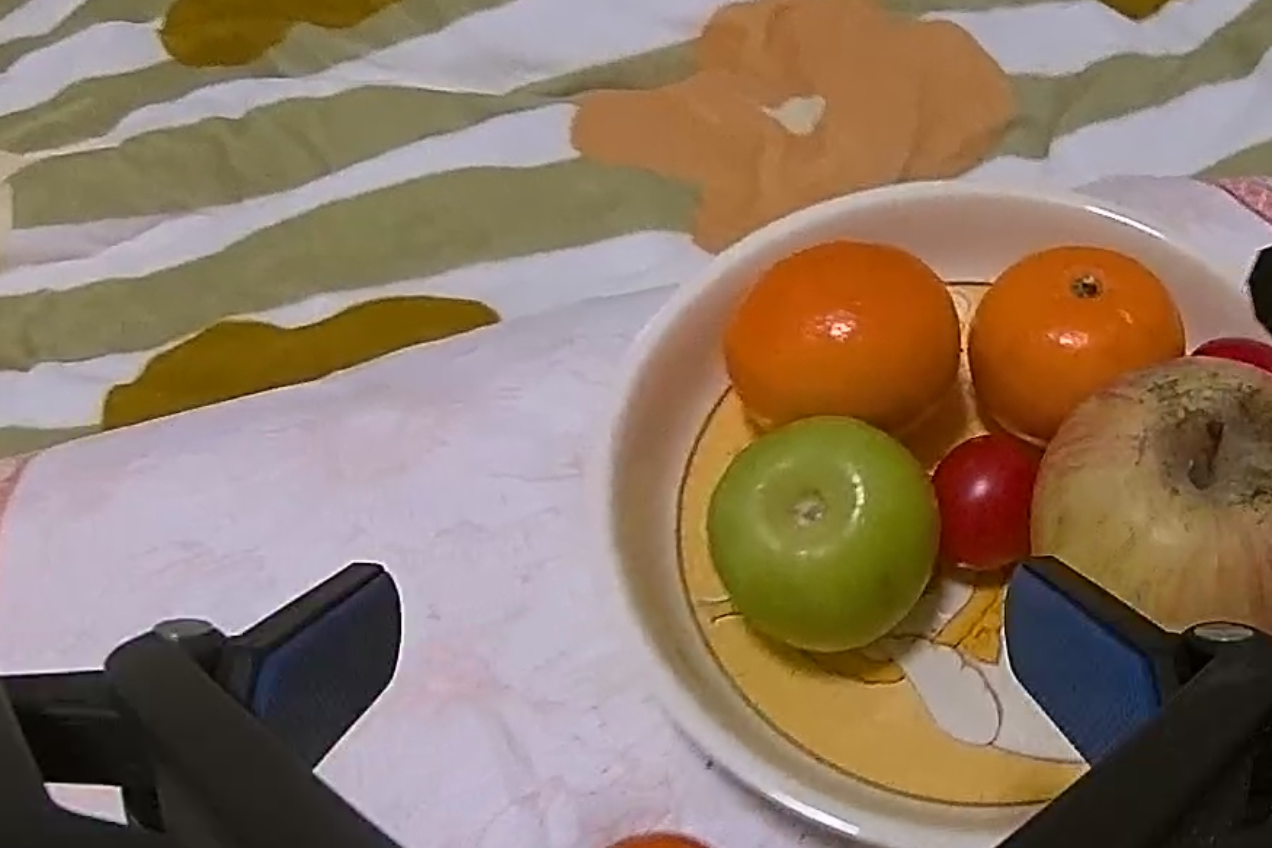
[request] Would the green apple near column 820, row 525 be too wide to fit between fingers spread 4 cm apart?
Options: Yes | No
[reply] Yes
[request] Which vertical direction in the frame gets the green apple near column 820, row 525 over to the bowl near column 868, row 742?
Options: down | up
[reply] down
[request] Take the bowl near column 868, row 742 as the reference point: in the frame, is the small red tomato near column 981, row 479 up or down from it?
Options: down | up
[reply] up
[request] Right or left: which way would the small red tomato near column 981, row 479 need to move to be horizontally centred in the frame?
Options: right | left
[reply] left
